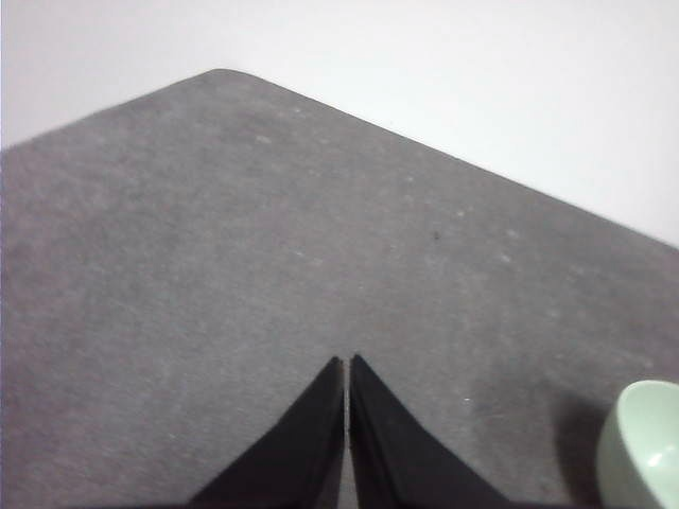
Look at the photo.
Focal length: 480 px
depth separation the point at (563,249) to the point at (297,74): 11.3 cm
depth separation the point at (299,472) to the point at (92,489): 11.7 cm
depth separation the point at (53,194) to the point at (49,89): 38.3 cm
